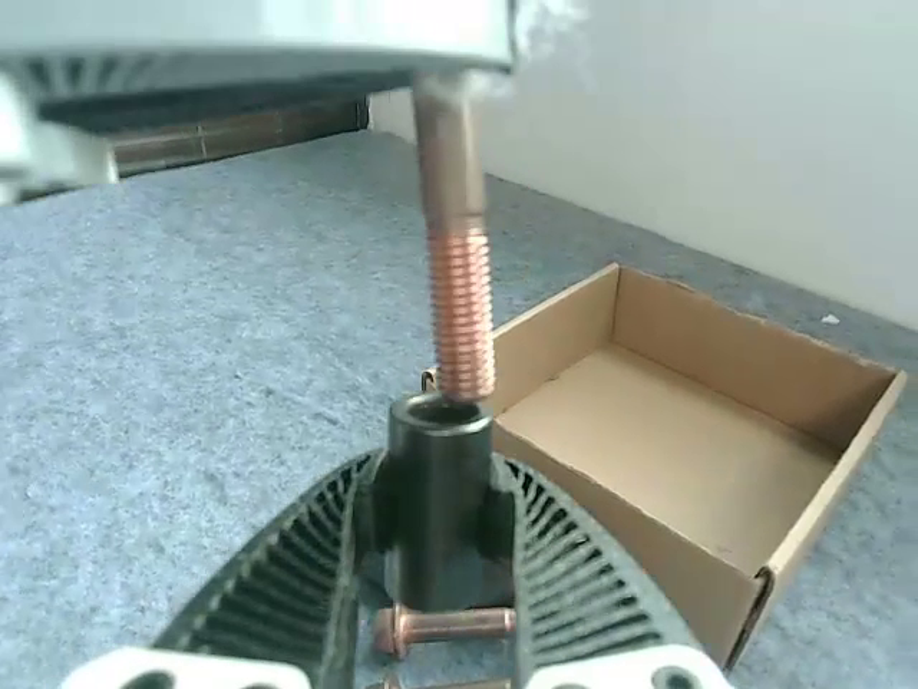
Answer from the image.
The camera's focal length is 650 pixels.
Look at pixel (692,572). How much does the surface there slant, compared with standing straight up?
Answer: 1 degree
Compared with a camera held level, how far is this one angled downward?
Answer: 33 degrees
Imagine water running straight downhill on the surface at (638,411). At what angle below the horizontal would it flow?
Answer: 1 degree
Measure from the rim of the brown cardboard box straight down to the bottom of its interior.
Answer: 0.052 m
